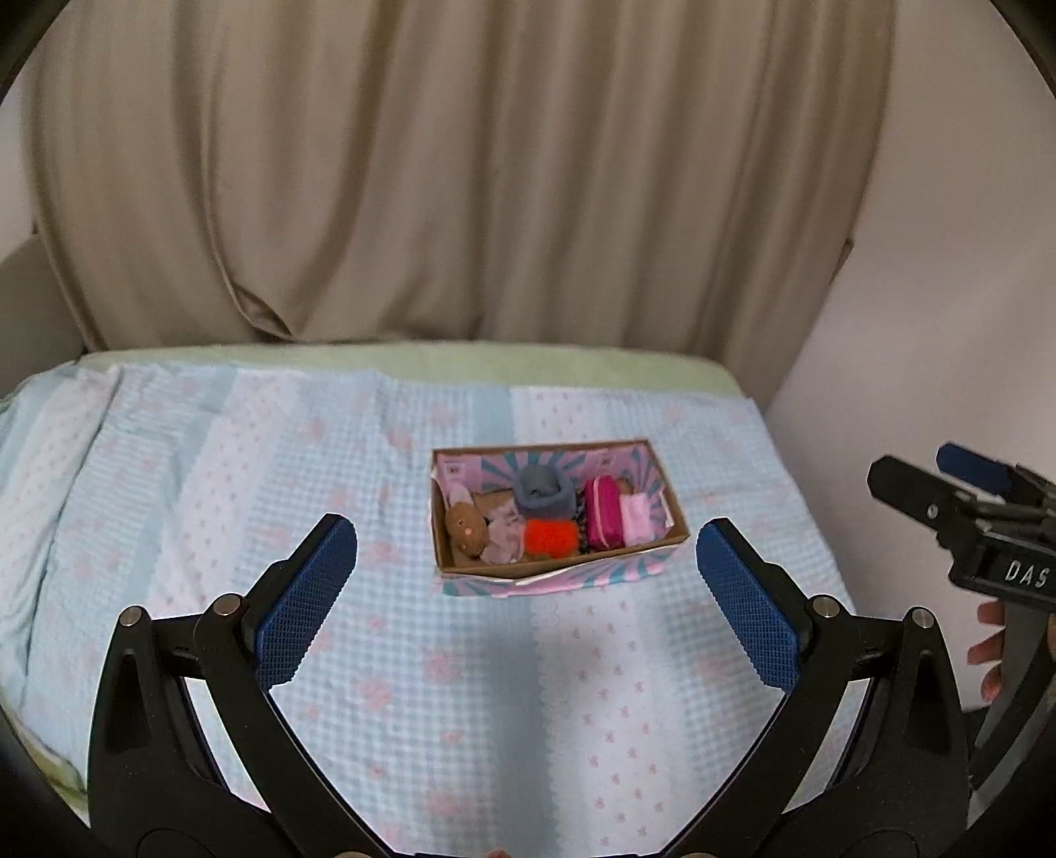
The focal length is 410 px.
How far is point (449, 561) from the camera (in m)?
0.505
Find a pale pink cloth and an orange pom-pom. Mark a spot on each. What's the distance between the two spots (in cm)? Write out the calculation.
Pale pink cloth: at (637, 520), depth ≈ 56.5 cm
Orange pom-pom: at (552, 536), depth ≈ 52.4 cm
Gap in the image plane ≈ 12.8 cm
Depth gap = 56.5 − 52.4 = 4.1 cm
Distance = √(gap in the image plane² + depth gap²) = √(12.8² + 4.1²) = 13.4 cm
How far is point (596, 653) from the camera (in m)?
0.489
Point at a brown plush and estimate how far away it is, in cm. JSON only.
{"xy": [466, 527], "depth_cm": 52.6}
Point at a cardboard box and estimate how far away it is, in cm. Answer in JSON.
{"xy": [548, 578], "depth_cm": 48.8}
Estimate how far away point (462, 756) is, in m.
0.367
